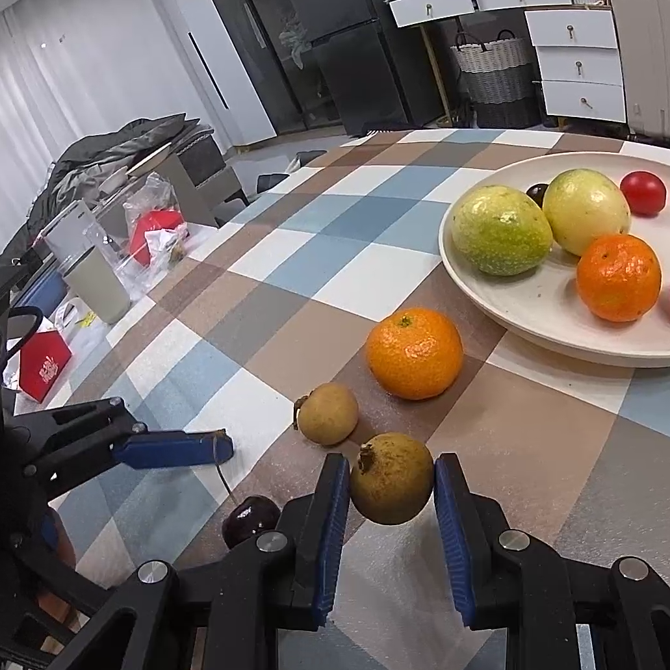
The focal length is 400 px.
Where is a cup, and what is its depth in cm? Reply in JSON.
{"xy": [102, 290], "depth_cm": 53.6}
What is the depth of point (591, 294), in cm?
15.7
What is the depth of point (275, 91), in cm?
216.2
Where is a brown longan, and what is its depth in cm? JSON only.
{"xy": [392, 487], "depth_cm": 11.2}
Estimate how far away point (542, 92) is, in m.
1.315
